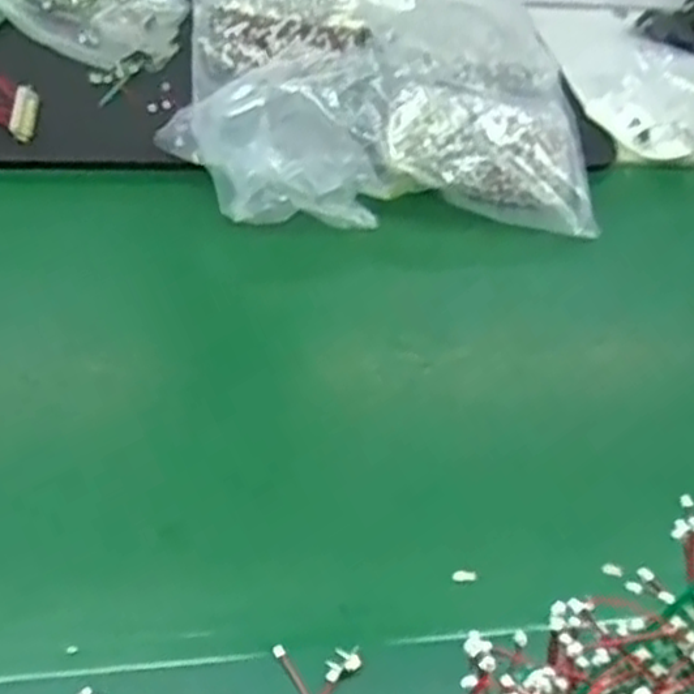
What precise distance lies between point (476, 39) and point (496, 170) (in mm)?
129

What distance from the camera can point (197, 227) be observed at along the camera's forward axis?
0.674 meters

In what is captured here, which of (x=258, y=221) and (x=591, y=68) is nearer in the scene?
(x=258, y=221)

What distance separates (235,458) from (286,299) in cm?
15.0

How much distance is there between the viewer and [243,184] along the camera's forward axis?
62.6 cm

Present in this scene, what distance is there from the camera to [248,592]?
0.781m

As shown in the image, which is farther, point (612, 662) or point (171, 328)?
point (171, 328)

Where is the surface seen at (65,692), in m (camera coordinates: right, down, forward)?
(-0.122, 0.150, 0.395)

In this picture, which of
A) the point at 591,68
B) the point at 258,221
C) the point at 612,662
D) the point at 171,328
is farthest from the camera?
the point at 591,68

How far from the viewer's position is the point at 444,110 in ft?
2.248

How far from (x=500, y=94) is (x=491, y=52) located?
0.145 ft

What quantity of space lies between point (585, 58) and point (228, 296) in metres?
0.417

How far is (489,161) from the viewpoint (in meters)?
0.677

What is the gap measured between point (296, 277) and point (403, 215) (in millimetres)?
92

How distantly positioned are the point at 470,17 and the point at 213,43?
0.211m

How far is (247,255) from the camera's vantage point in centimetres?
68.1

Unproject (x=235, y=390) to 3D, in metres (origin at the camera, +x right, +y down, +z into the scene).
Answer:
(-0.091, 0.036, 0.748)

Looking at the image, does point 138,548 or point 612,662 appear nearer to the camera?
point 612,662

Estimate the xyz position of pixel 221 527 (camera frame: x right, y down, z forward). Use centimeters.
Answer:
(-10.6, 15.2, 76.8)

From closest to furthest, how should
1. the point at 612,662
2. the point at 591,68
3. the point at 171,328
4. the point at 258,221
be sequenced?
the point at 612,662 → the point at 258,221 → the point at 171,328 → the point at 591,68

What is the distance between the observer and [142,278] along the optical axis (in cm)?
69.8

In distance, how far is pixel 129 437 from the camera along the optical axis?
0.732m

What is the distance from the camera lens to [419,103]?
0.678 metres
